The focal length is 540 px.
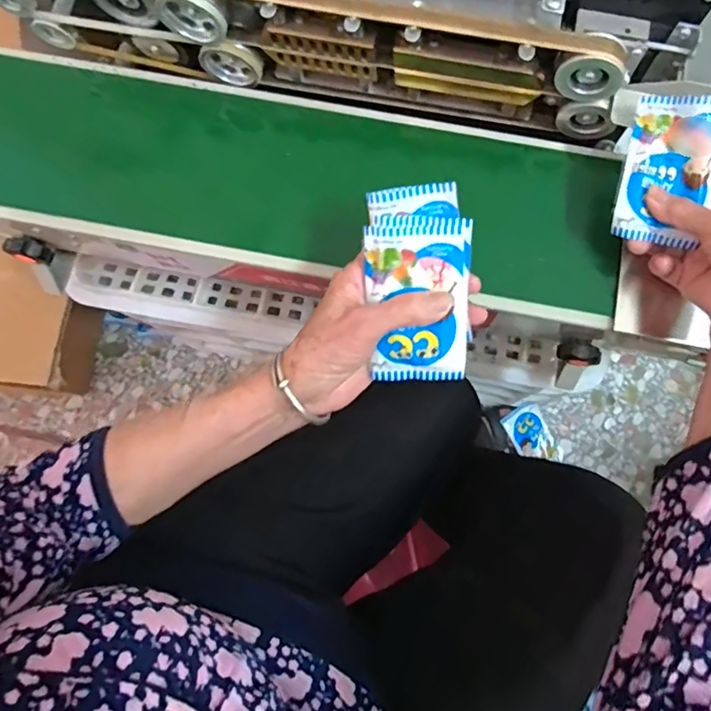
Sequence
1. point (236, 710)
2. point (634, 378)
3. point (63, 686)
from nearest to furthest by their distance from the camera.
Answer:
point (63, 686) → point (236, 710) → point (634, 378)

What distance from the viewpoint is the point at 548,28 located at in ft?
1.115

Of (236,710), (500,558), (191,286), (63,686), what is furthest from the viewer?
(191,286)

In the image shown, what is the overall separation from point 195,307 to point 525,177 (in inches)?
14.41

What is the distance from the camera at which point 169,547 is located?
0.422 m

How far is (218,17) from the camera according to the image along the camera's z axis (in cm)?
39.6

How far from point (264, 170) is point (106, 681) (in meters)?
1.055

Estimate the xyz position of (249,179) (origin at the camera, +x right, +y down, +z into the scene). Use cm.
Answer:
(-22.4, -38.8, 116.5)

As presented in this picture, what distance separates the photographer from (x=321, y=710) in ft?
1.156

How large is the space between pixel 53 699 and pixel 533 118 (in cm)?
47.0

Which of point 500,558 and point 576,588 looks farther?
point 500,558

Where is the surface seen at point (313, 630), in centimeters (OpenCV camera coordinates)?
(-2.4, 18.0, 38.7)

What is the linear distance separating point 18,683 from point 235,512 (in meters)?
0.197

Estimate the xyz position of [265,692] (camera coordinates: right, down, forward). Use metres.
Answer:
(-0.043, 0.170, 0.305)

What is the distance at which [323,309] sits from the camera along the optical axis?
1.141ft

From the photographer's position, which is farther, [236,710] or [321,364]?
[321,364]

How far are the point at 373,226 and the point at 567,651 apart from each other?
30.3 cm

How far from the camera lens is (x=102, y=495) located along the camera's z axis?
1.191ft

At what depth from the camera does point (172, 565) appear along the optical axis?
16.39 inches

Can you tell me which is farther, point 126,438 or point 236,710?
point 126,438

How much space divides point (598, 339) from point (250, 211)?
0.932m

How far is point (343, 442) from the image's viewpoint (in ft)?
1.468

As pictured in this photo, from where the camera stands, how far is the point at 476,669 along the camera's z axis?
389mm
